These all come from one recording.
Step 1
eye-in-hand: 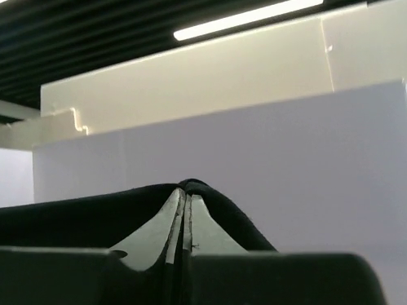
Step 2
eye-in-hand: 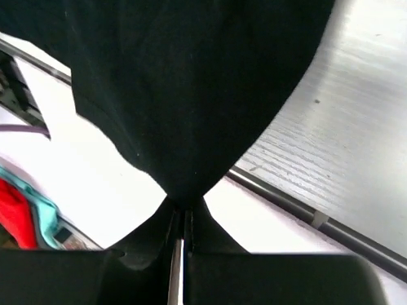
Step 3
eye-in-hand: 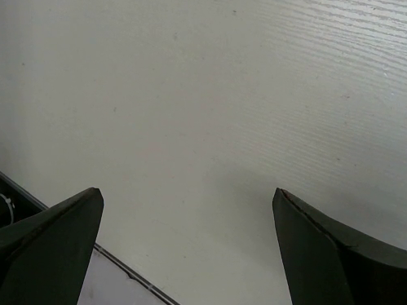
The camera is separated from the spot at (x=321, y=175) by 28.2 centimeters.
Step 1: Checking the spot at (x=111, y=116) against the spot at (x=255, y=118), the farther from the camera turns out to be the spot at (x=111, y=116).
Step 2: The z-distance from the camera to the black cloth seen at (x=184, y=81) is 14.0 centimeters.
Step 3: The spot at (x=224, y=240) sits 34.5 centimeters from the camera.
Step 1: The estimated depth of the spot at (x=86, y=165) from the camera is 107.7 centimeters.
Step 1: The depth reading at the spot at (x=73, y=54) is 274.9 centimeters.
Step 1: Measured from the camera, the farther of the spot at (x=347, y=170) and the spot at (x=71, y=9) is the spot at (x=71, y=9).
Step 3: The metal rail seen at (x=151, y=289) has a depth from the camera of 41.6 centimeters.
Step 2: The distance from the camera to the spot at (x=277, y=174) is 17.6 centimeters.
